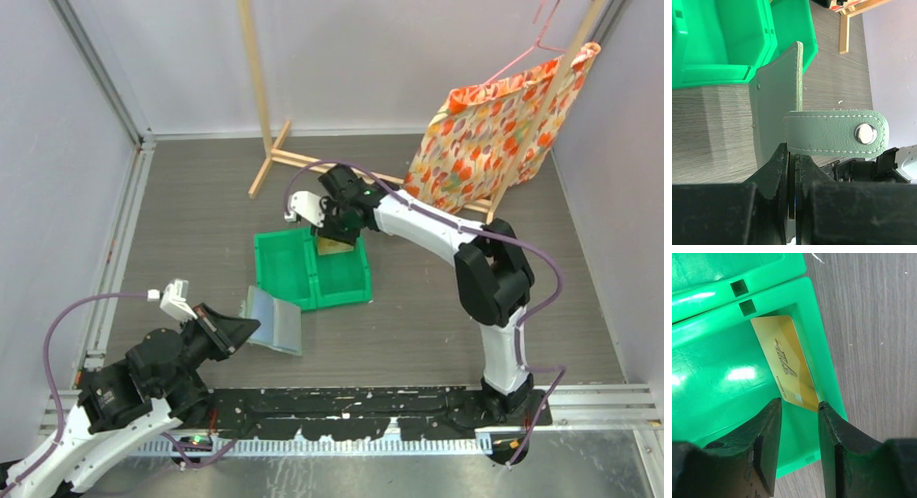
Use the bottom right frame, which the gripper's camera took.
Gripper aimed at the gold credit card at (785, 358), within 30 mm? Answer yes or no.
Yes
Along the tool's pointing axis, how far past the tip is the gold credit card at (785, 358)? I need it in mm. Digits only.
33
